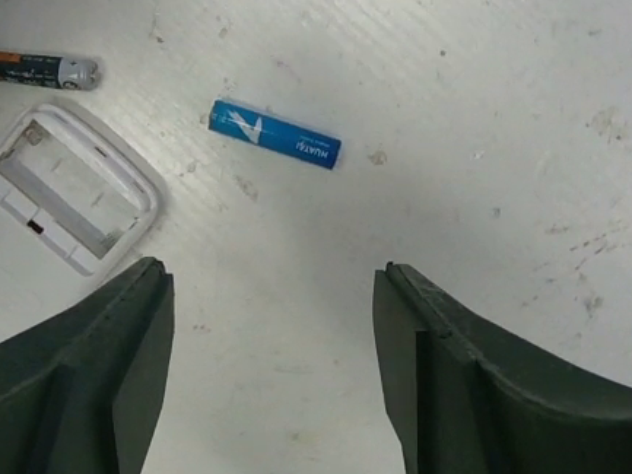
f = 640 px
Query: Is the remote control at x=21, y=239 to your left, gripper-wise?
[a] Yes
[b] No
Result: [a] Yes
Query: Please estimate how far the dark battery at x=29, y=67 lies ahead of the gripper tips along its pointing axis.
[a] 8 cm
[b] 4 cm
Result: [a] 8 cm
Query: Are my fingertips within 5 cm of the blue battery at x=275, y=134?
[a] Yes
[b] No
Result: [b] No
Query: pointing line of jaws within 5 cm of the dark battery at x=29, y=67
[a] Yes
[b] No
Result: [b] No
Query: Camera distance of the remote control at x=21, y=239?
[a] 35 cm
[b] 20 cm
Result: [b] 20 cm
